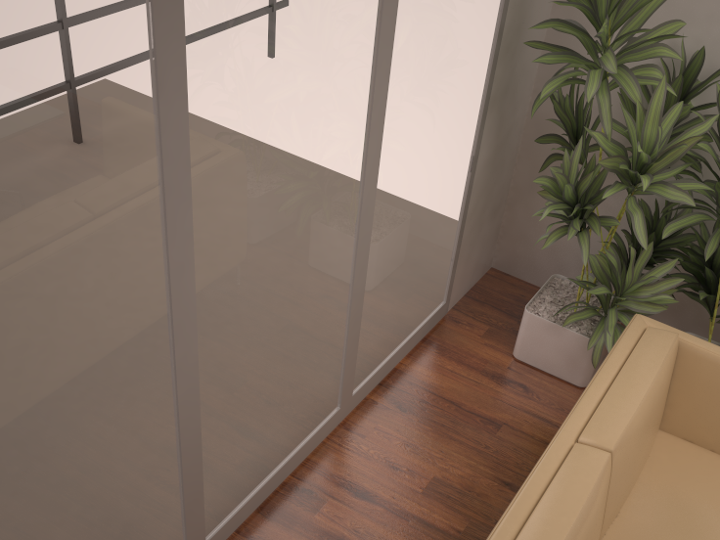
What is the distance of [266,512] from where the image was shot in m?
3.45

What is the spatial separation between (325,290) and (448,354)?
1.34 metres

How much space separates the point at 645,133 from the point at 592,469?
1.41 metres

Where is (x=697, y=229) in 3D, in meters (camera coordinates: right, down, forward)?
(1.70, -0.20, 4.33)

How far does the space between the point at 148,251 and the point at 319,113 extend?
0.78 meters

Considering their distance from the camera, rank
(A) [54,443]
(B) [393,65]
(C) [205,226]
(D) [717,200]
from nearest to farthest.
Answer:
(A) [54,443] < (C) [205,226] < (B) [393,65] < (D) [717,200]

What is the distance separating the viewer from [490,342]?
4.51 meters

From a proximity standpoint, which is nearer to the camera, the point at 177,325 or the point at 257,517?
the point at 177,325

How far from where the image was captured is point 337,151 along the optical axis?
2944mm

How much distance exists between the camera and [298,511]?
3471mm

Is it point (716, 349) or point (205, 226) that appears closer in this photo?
point (205, 226)

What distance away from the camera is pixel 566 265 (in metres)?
4.83

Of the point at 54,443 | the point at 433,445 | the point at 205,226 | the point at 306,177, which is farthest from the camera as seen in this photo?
the point at 433,445

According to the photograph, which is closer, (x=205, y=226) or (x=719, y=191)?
(x=205, y=226)

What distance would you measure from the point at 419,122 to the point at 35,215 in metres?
1.84

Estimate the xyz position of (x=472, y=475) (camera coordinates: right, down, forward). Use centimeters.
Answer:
(49, 90, 371)

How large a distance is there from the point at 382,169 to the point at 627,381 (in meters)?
1.19

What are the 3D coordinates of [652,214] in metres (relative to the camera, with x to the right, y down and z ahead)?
(1.50, -0.28, 4.42)

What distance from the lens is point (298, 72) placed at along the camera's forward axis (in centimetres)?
257

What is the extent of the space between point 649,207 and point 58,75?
305cm

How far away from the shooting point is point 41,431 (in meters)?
2.15

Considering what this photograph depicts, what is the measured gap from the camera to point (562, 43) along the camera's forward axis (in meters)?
4.32

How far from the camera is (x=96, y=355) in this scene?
7.32 ft
